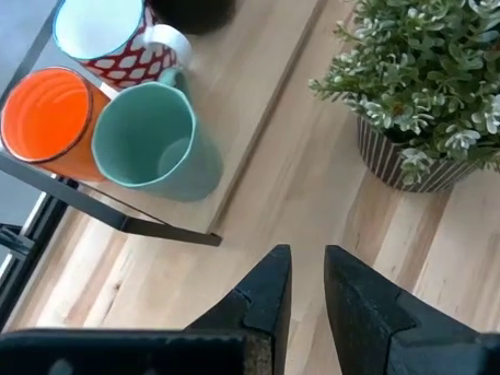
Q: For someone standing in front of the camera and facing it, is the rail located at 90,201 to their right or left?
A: Right
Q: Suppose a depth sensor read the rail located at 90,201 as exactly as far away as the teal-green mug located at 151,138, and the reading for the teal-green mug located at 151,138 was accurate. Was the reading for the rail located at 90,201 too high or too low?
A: Too high
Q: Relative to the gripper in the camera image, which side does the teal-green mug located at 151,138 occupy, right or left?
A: Left
